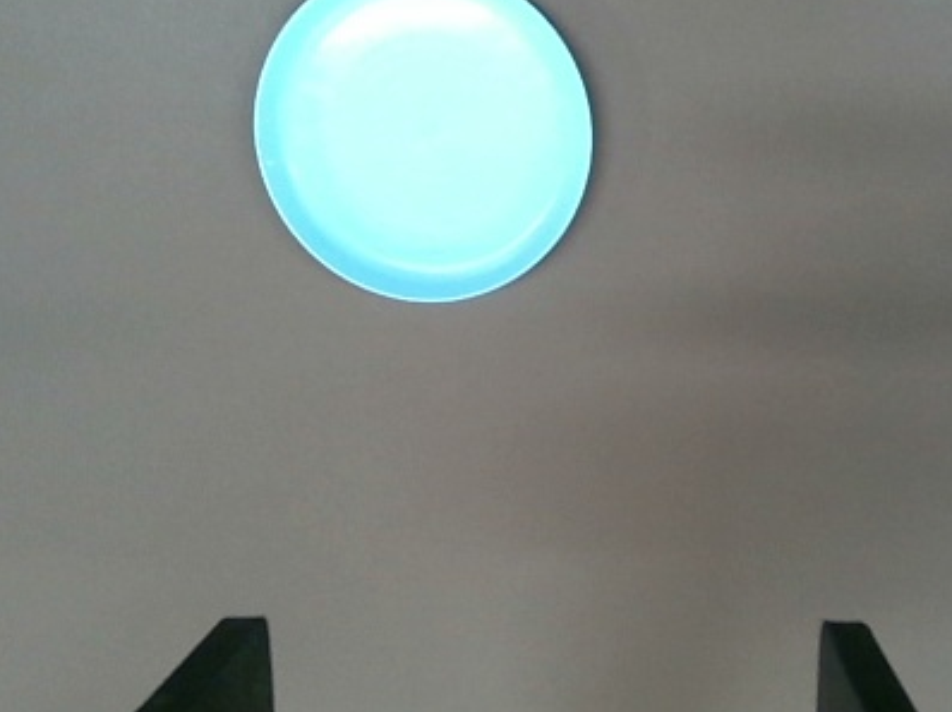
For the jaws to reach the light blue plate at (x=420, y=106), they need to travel 9cm to the left, 15cm up and 36cm forward.
